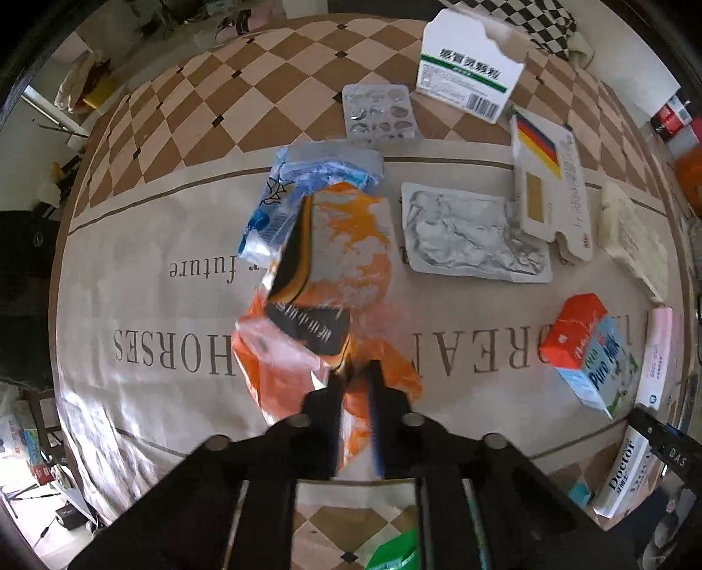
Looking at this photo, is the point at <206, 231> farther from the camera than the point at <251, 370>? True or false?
true
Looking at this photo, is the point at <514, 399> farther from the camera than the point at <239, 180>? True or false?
false
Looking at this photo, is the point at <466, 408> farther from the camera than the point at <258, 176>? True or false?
false
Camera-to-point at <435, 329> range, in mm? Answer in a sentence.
The point at <435, 329> has a depth from the camera of 149mm.
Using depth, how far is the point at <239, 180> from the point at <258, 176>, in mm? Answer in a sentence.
Going straight from the point at <239, 180> to the point at <258, 176> covers 15mm.
